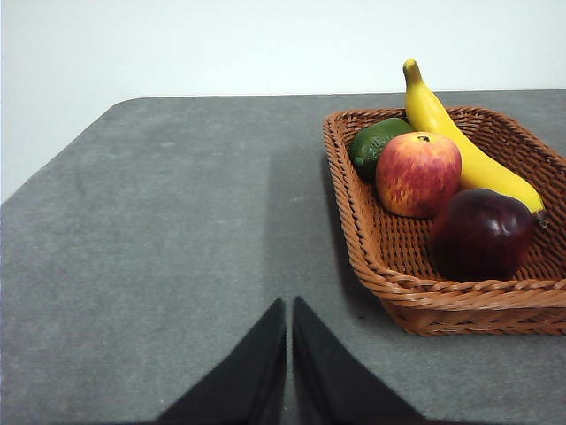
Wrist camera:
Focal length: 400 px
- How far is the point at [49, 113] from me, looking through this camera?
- About 70.7 cm.
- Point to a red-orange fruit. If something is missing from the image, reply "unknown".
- [417, 173]
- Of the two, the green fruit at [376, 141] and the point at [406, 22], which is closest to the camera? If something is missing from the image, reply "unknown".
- The green fruit at [376, 141].
